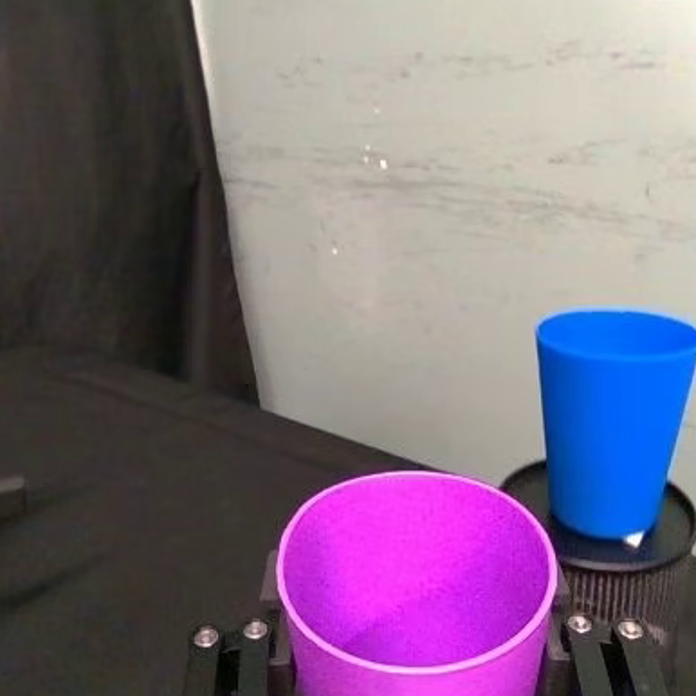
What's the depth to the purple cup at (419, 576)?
approximately 16.5 centimetres

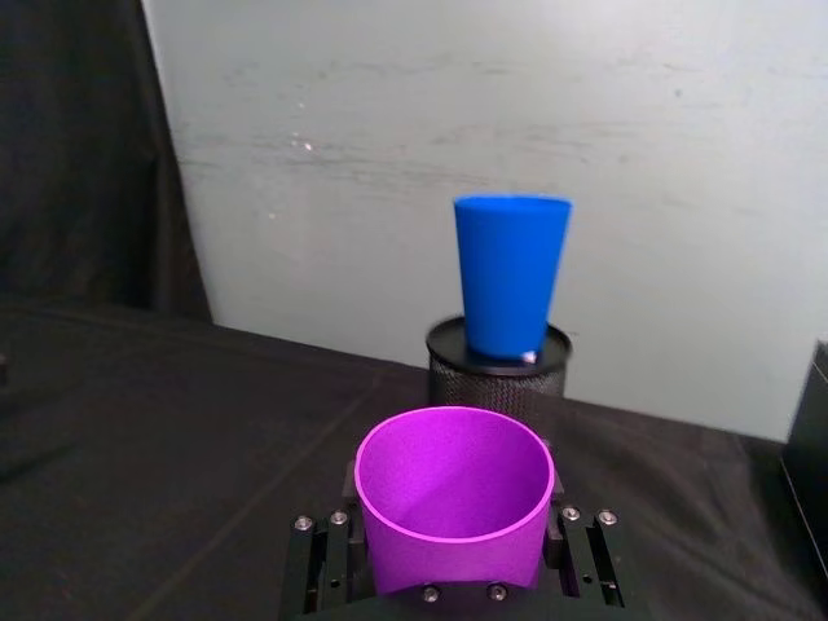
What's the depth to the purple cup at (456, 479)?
approximately 16.1 centimetres

